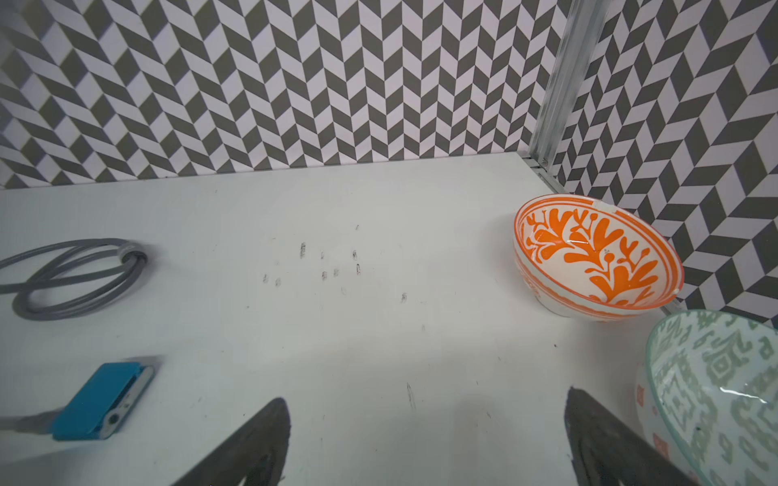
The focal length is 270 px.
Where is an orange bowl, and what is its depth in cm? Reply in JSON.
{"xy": [597, 256], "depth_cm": 26.4}
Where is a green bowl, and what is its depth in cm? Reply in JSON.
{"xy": [724, 391], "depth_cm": 17.0}
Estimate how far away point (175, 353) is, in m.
0.198
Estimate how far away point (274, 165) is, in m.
0.390
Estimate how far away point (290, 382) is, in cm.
18.8
